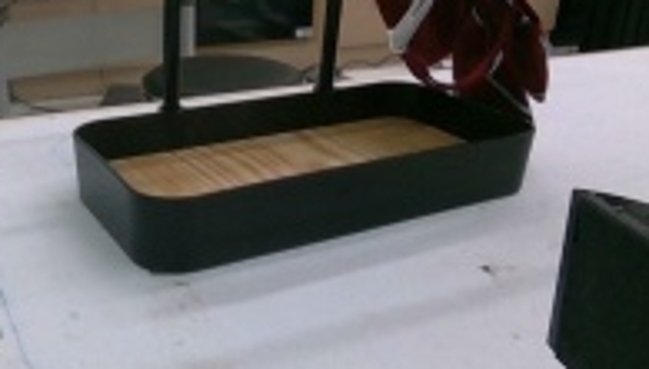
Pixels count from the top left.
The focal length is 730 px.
**Tell me whether the surface at (x=74, y=34) is closer to the camera than the surface at (x=331, y=327).
1: No 2: Yes**
1

**For this image, determine the depth of the surface at (x=401, y=284).
1: 27 cm 2: 53 cm**
1

**How far from the camera would you say the surface at (x=34, y=131) is?
1: 231 cm 2: 39 cm 3: 127 cm 4: 70 cm**
2

**Q: distance between the surface at (x=34, y=131) and the surface at (x=74, y=34)?
1: 89 cm 2: 287 cm 3: 160 cm 4: 515 cm**
3

**Compute the depth of the surface at (x=247, y=121) in camera coordinates.
1: 71 cm 2: 268 cm 3: 138 cm 4: 37 cm**
4

**depth of the surface at (x=584, y=297)
1: 5 cm 2: 10 cm 3: 1 cm 4: 2 cm**
2

**I'd like the distance from the camera to the surface at (x=61, y=154).
1: 5 cm 2: 19 cm 3: 10 cm 4: 36 cm**
4

